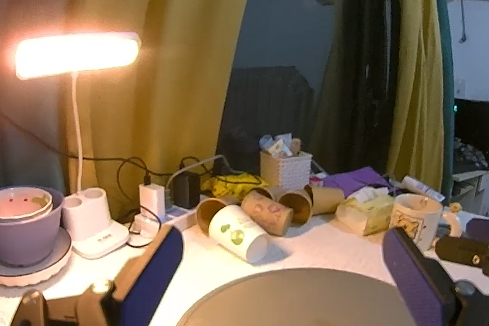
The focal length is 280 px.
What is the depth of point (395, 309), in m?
0.294
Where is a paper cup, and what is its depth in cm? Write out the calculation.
Location: (233, 230)
Opposite edges: (216, 213), (264, 255)
Span in the image = √((264 − 216)² + (255 − 213)²) = 64 px
Real span ≈ 10.0 cm
Depth = focal length × real span / span in the image = 280 × 10.0 / 64 = 43.8 cm
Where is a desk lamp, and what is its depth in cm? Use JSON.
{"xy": [94, 234], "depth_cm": 37.0}
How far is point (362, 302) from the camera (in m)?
0.314
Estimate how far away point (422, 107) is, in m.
1.147
